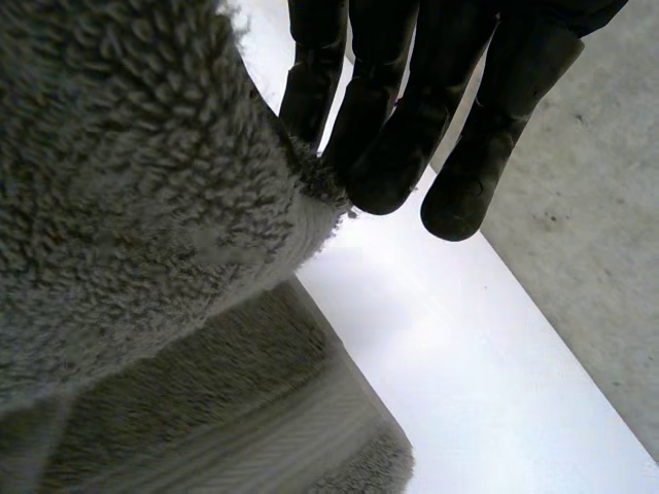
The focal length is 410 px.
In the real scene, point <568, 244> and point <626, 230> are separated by 0.057 m, point to point.
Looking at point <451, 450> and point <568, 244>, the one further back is point <568, 244>.
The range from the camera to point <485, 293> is 0.423 m.
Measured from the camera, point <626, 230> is 0.432 m away.
